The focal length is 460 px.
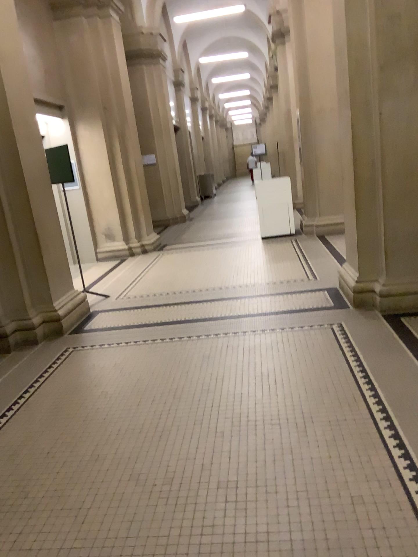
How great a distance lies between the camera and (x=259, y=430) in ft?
8.10

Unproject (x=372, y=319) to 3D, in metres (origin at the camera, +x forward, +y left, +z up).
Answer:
(3.79, -1.34, -0.35)

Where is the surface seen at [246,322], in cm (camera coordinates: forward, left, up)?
(407, -32, -40)

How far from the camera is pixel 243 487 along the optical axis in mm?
2059

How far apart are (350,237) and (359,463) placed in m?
2.58

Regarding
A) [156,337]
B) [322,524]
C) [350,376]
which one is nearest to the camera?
[322,524]

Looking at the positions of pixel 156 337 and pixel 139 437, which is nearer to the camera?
pixel 139 437

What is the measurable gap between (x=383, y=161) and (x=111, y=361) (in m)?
2.71

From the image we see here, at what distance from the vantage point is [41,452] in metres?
2.54

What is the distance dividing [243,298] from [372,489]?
2893 millimetres

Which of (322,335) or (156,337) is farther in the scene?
(156,337)

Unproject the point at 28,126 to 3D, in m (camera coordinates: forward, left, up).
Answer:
(4.24, 1.67, 1.39)

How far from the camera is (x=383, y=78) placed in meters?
3.60

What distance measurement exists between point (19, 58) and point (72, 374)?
111 inches

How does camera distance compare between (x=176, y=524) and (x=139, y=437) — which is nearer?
(x=176, y=524)

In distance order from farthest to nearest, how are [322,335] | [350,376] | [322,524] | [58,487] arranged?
[322,335] → [350,376] → [58,487] → [322,524]

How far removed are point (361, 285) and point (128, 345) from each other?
2.16 m

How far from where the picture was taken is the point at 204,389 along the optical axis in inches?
118

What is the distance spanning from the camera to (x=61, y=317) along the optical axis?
4473 mm

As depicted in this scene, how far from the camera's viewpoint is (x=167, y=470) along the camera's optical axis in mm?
2248

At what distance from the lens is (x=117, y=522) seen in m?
1.96

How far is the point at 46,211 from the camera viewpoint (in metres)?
4.53

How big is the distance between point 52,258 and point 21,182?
2.60 feet
